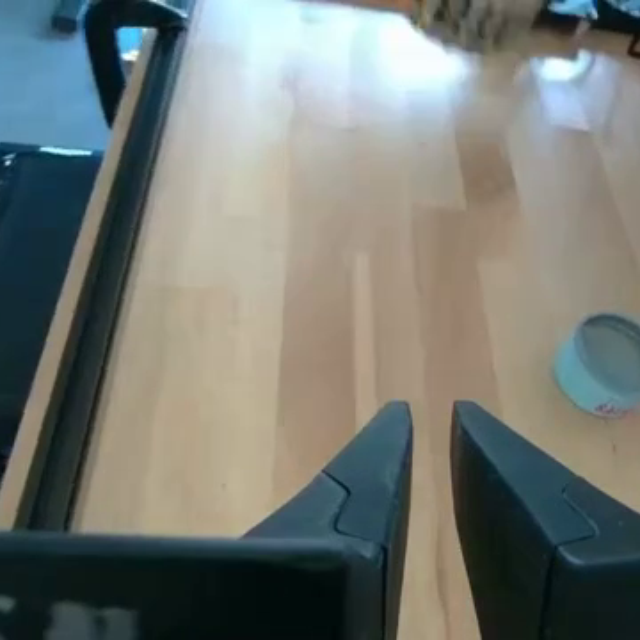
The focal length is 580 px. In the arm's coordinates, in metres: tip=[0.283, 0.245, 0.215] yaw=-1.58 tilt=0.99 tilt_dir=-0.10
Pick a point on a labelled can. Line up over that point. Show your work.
Labelled can: at (608, 367)
Going straight down, the gripper lands at: (334, 623)
Error right in the image: about 0.172 m
Error up in the image: about 0.152 m
Image right, in the arm's axes = (cos(yaw), sin(yaw)) = (cos(-1.58), sin(-1.58)) = (-0.009, -1.000)
Image up, in the arm's axes = (-sin(yaw), cos(yaw)) = (1.000, -0.009)
Move = error right * image right + error up * image up = 0.172 * (-0.009, -1.000) + 0.152 * (1.000, -0.009) = (0.150, -0.173) m
Target = tip + move = (0.283, 0.245) + (0.150, -0.173) = (0.433, 0.072) m
Distance to move = sqrt(0.150^2 + (-0.173)^2) = 0.229 m
Already lined up (within 0.02 m)? 0.229 >= 0.02, so no
